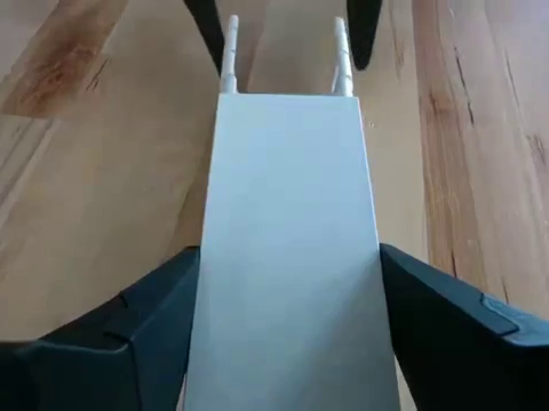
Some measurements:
Query: Please give distance of the spot at pixel column 98, row 295 from the white cover at column 289, row 206. Report lengths in cm. Number only.
Result: 9
Query: i need the depth for the white cover at column 289, row 206
Report lengths in cm. Number only.
Result: 10
Query: Distance of the spot at pixel column 268, row 78 from the lens (cm)? Number only.
Result: 19
Query: What's the depth of the spot at pixel column 55, row 195 in this frame (cm)? Number only.
Result: 15
Query: Which one is deeper in the image, the spot at pixel column 461, row 389 or the spot at pixel column 259, row 86?
Result: spot at pixel column 259, row 86
Query: Is the gap between the camera and the spot at pixel column 125, row 139 smaller than 9 cm?
Result: no
Query: How far from the camera would you say the spot at pixel column 129, row 248 is (cm)? Number only.
Result: 14
Query: Give me the depth of the spot at pixel column 98, row 295. Report lengths in cm. Number only.
Result: 14
